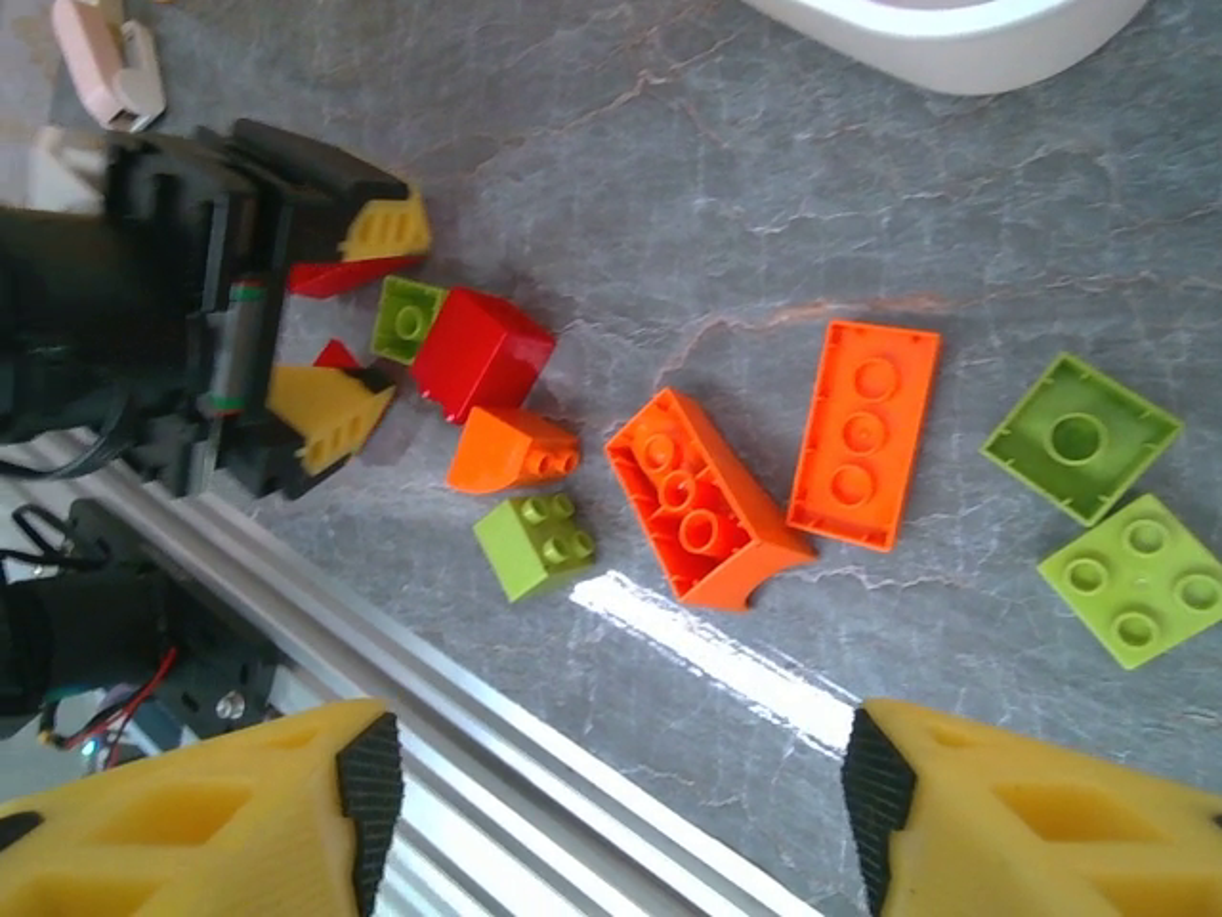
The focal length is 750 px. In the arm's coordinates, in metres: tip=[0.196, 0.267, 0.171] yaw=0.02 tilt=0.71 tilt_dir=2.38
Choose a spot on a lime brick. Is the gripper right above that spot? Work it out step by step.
Lime brick: at (1138, 581)
Spot straight below the gripper: (886, 578)
Error right in the picture ≈ 0.063 m
Error up in the picture ≈ 0.006 m
Picture right, in the arm's axes = (cos(yaw), sin(yaw)) = (cos(0.02), sin(0.02)) = (1.000, 0.020)
Picture up, in the arm's axes = (-sin(yaw), cos(yaw)) = (-0.020, 1.000)
Move = error right * picture right + error up * picture up = 0.063 * (1.000, 0.020) + 0.006 * (-0.020, 1.000) = (0.063, 0.007) m
New position = tip + move = (0.196, 0.267) + (0.063, 0.007) = (0.259, 0.274) m
Distance to move = sqrt(0.063^2 + 0.007^2) = 0.063 m
Lined up (within 0.02 m)? 0.063 >= 0.02, so no
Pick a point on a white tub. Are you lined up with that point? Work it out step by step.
White tub: at (948, 46)
Spot straight below the gripper: (886, 578)
Error right in the picture ≈ 0.027 m
Error up in the picture ≈ 0.128 m
Picture right, in the arm's axes = (cos(yaw), sin(yaw)) = (cos(0.02), sin(0.02)) = (1.000, 0.020)
Picture up, in the arm's axes = (-sin(yaw), cos(yaw)) = (-0.020, 1.000)
Move = error right * picture right + error up * picture up = 0.027 * (1.000, 0.020) + 0.128 * (-0.020, 1.000) = (0.024, 0.129) m
New position = tip + move = (0.196, 0.267) + (0.024, 0.129) = (0.220, 0.396) m
Distance to move = sqrt(0.024^2 + 0.129^2) = 0.131 m
Lined up (within 0.02 m)? 0.131 >= 0.02, so no
